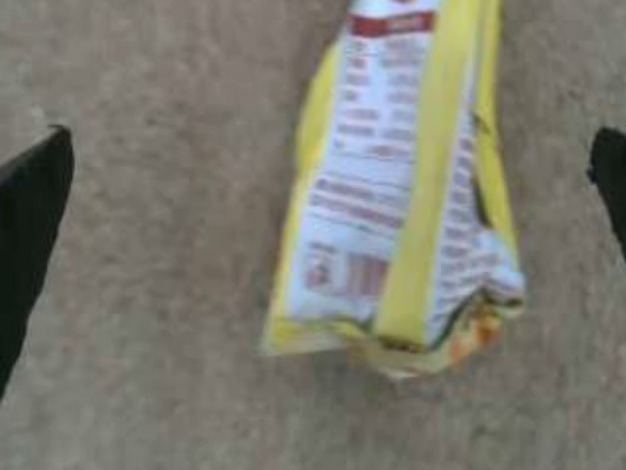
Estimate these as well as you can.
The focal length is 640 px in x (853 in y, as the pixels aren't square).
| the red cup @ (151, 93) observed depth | not in frame |
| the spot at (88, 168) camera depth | 18 centimeters |
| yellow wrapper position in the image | (403, 168) |
